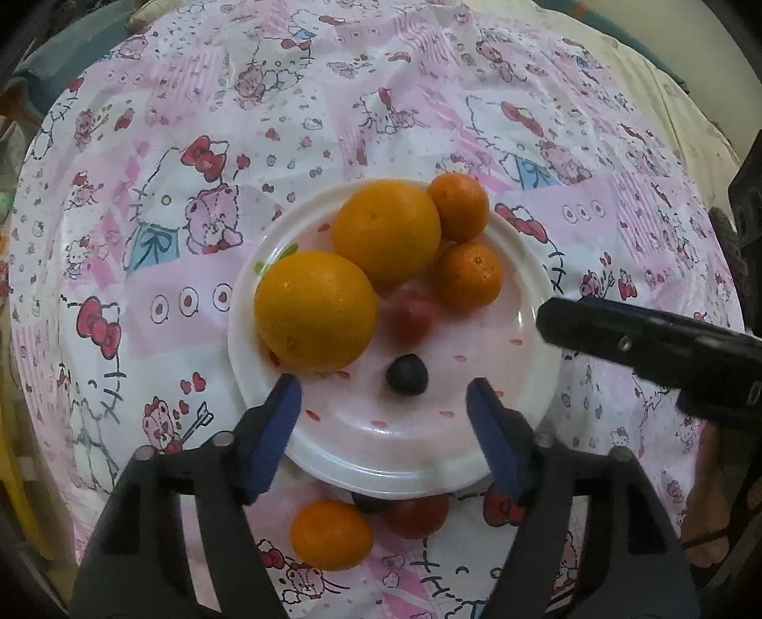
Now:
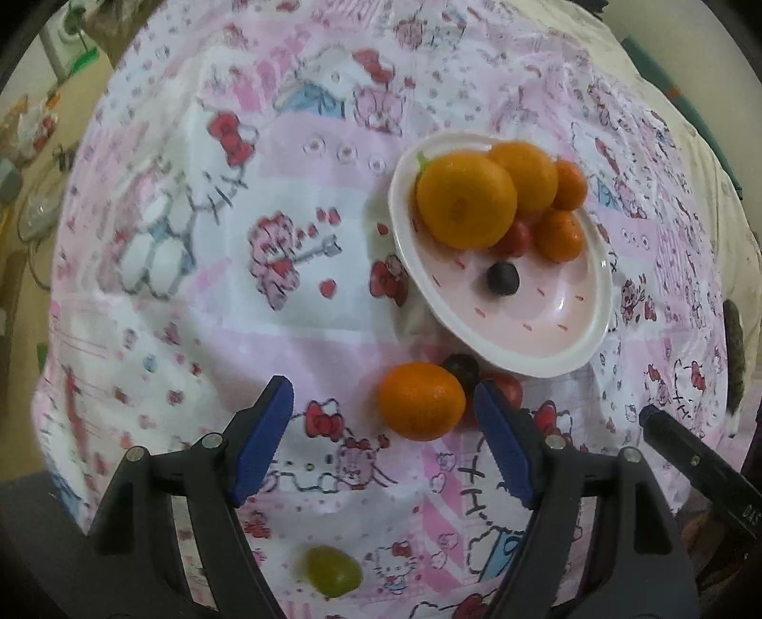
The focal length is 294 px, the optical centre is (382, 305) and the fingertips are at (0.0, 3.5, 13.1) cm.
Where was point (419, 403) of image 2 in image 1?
[323, 545]
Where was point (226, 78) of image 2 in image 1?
[79, 256]
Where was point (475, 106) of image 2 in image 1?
[322, 151]
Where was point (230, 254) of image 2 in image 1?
[137, 445]
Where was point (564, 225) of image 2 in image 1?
[464, 270]
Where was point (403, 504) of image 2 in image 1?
[361, 603]
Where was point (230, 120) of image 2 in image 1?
[93, 307]
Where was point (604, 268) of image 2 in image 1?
[543, 284]
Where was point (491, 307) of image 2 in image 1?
[396, 411]
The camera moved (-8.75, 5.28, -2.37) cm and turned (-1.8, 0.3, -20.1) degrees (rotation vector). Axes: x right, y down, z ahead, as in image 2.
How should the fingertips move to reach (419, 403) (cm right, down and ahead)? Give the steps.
Same point in image 1: (323, 545)
Lens distortion: too large to triangulate
Estimated depth ≈ 13.0 cm
Right of the camera ≈ 1.7 cm
Down from the camera ≈ 4.5 cm
From the fingertips = (right, down, depth) - fingertips = (1.7, 4.5, 13.0) - (0.0, 3.5, 13.1) = (1.7, 1.0, -0.1) cm
Would the fingertips close on that exact spot? yes
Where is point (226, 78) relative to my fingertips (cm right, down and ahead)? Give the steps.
Same point in image 1: (79, 256)
Lens distortion: too large to triangulate
Estimated depth ≈ 15.0 cm
Right of the camera ≈ -12.0 cm
Down from the camera ≈ -17.5 cm
From the fingertips = (right, down, depth) - fingertips = (-12.0, -17.5, 15.0) - (0.0, 3.5, 13.1) = (-12.0, -21.0, 1.9) cm
Would the fingertips close on that exact spot? no
